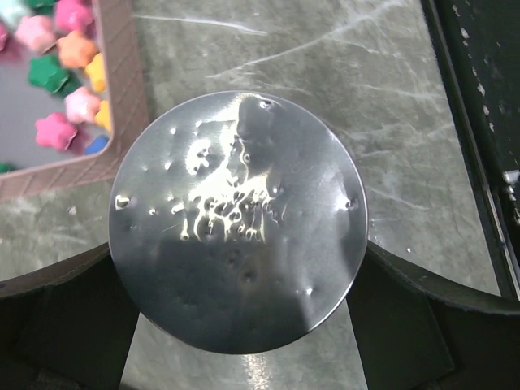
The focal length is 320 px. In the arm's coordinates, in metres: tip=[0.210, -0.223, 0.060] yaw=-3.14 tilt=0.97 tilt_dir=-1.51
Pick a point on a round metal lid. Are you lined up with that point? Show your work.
Round metal lid: at (237, 227)
Spot straight below the gripper: (246, 234)
Offset right in the picture ≈ 0.004 m
Offset up in the picture ≈ 0.004 m
Picture right, in the arm's axes = (cos(yaw), sin(yaw)) = (cos(-3.14), sin(-3.14)) = (-1.000, -0.002)
Picture up, in the arm's axes = (-sin(yaw), cos(yaw)) = (0.002, -1.000)
Move = offset right × picture right + offset up × picture up = 0.004 × (-1.000, -0.002) + 0.004 × (0.002, -1.000) = (-0.004, -0.004) m
Goal = tip + move = (0.210, -0.223) + (-0.004, -0.004) = (0.206, -0.227) m
Length of the move = √((-0.004)² + (-0.004)²) = 0.006 m
Lined up (within 0.02 m)? 0.006 < 0.02, so yes
